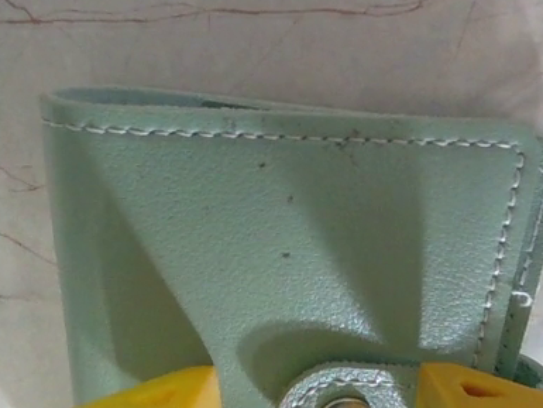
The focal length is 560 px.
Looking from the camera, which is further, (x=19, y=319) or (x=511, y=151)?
(x=19, y=319)

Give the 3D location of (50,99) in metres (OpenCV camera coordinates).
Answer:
(-0.031, -0.015, 0.078)

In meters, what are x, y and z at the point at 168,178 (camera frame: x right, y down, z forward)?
(-0.014, -0.004, 0.079)

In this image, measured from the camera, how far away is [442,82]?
8.4cm

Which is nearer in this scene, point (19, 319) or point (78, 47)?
point (78, 47)

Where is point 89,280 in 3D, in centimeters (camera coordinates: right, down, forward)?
(-2.8, 1.2, 8.7)

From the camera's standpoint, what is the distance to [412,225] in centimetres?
8.2

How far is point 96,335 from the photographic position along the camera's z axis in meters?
0.091

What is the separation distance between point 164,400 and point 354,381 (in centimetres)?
3.1

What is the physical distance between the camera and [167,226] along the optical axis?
0.082m

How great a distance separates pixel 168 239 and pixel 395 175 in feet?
0.113

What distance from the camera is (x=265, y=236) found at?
8.4 centimetres

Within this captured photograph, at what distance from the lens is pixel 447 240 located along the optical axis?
0.083 metres

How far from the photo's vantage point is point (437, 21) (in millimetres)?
80

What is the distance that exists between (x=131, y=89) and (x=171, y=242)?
0.026 metres

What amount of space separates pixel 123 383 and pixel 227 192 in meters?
0.038

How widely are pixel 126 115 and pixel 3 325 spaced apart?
6.3 centimetres

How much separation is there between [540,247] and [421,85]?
3.3cm

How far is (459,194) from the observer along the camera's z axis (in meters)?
0.080

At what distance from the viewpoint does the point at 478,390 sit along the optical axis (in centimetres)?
7.9
